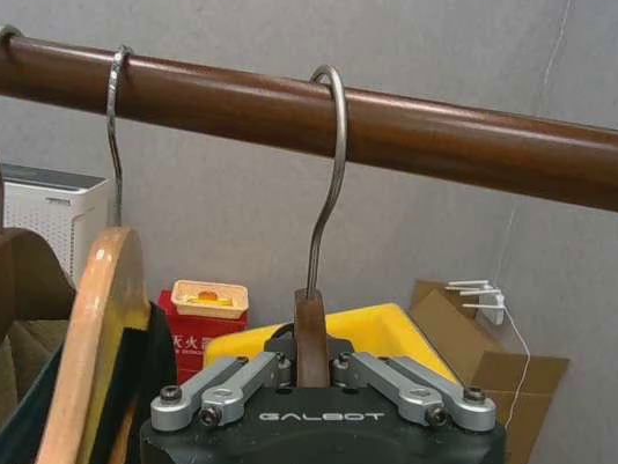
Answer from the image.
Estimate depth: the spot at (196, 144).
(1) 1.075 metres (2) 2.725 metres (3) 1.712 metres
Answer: (1)
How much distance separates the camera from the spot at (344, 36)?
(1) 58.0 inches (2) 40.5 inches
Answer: (2)
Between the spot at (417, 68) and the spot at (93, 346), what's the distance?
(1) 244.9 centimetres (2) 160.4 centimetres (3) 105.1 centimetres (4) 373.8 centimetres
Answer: (3)
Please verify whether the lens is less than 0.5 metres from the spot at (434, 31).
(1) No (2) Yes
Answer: (1)
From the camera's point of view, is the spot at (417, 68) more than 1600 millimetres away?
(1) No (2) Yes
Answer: (1)
